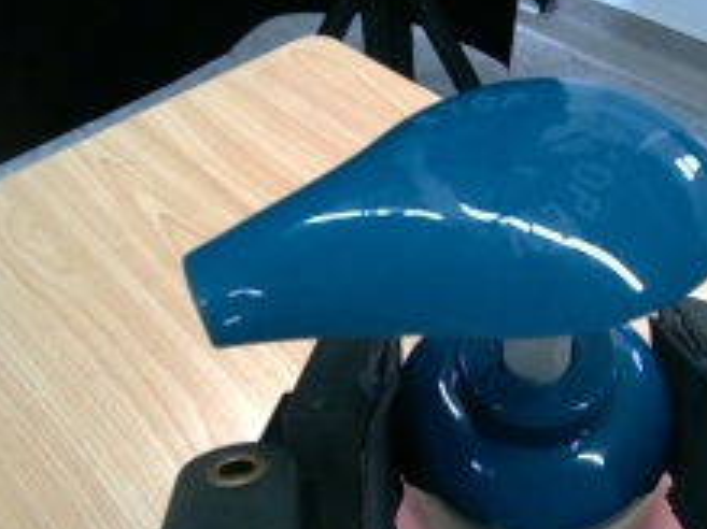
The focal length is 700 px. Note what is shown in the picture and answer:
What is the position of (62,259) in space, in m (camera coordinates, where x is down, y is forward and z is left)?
(-0.002, 0.432, 0.162)

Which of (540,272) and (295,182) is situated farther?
(295,182)

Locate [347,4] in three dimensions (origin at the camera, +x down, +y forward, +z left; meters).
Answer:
(-0.504, 1.417, 0.004)

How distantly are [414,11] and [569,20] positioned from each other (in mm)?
577

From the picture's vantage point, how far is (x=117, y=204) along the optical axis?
46.0cm

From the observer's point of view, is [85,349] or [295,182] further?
[295,182]

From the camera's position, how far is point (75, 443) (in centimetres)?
34.4

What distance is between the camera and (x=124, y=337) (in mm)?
386

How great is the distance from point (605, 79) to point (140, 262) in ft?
4.802

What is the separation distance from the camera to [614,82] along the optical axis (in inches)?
63.29

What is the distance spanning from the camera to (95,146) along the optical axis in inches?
19.84

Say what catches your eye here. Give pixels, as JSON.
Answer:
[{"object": "blue collar", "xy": [534, 443]}]

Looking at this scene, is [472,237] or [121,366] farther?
[121,366]

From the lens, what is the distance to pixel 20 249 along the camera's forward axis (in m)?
0.441

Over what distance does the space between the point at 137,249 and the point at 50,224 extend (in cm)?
6.2

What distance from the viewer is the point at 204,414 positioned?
34.6cm

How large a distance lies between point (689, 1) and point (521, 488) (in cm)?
179.3

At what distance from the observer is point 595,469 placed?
0.071 meters
